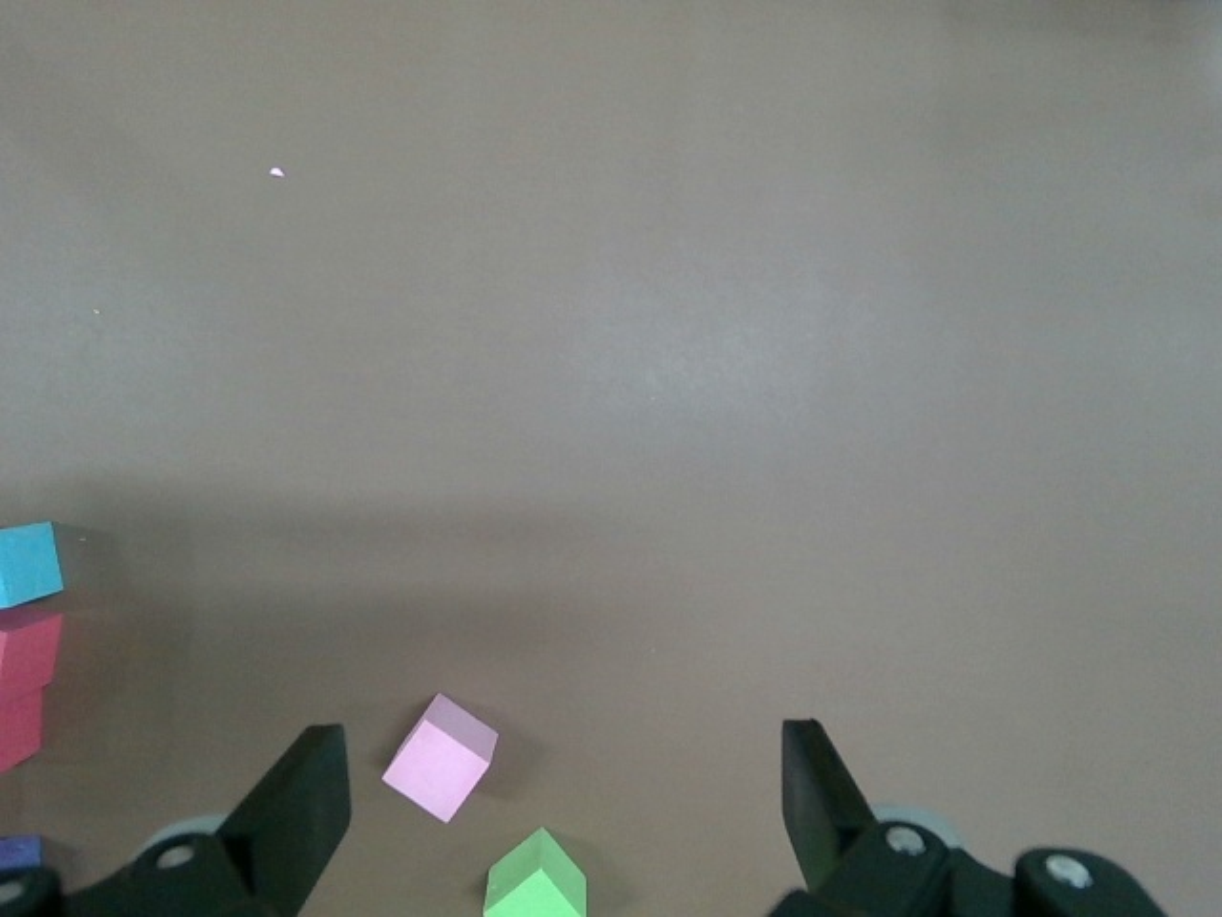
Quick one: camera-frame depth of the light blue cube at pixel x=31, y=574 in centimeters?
57.3
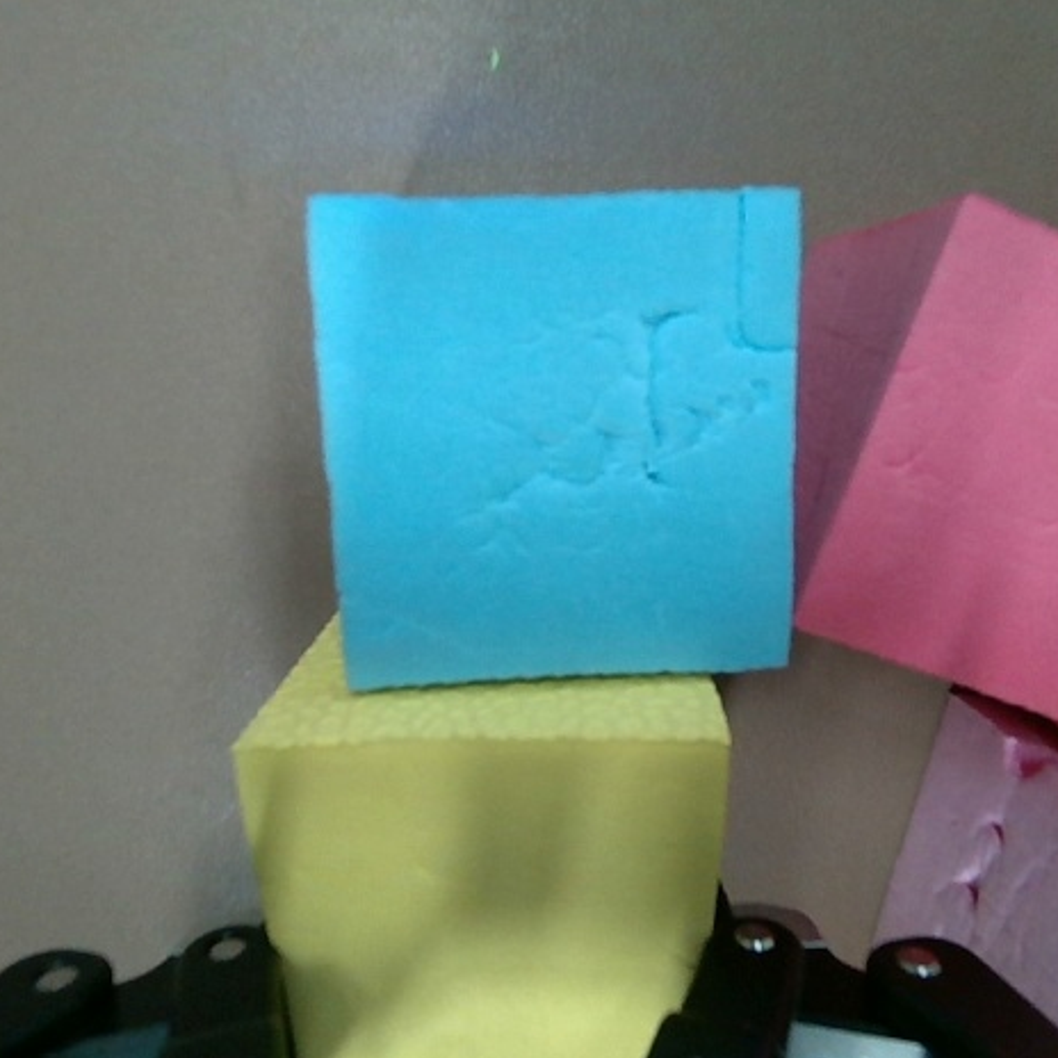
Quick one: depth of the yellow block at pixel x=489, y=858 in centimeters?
10.3
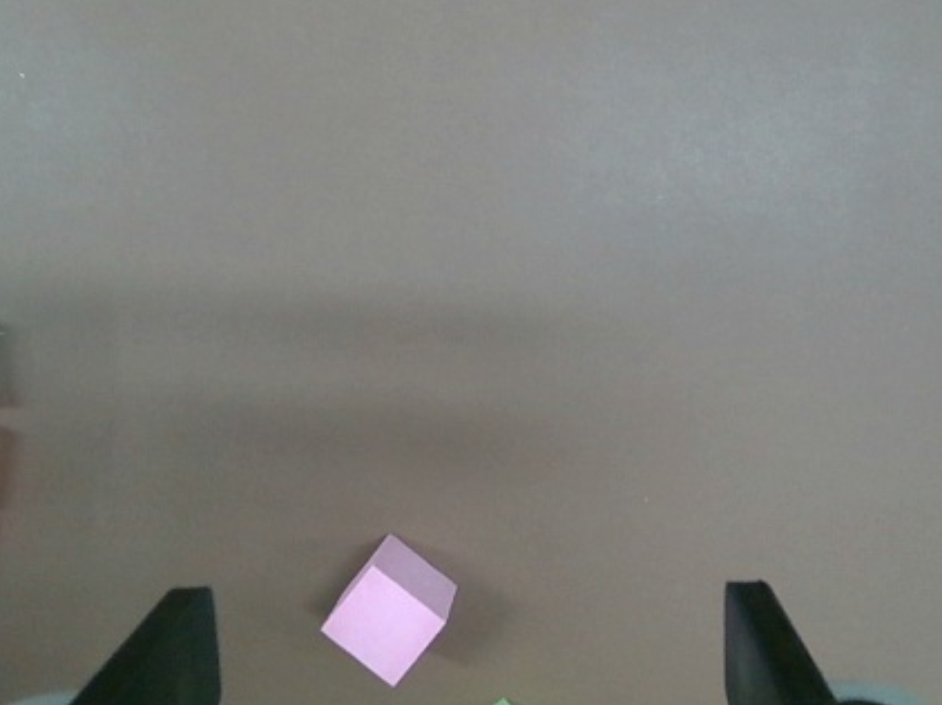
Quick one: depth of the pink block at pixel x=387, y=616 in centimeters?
57.0
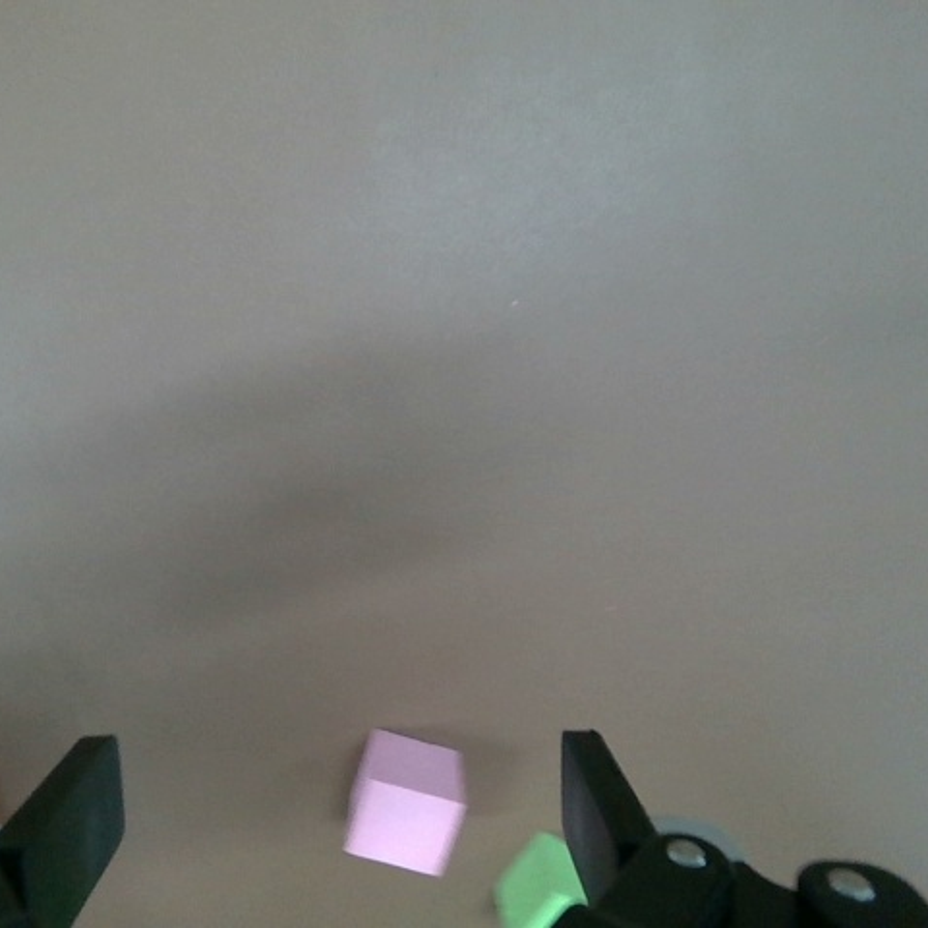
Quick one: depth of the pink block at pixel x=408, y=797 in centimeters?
48.1
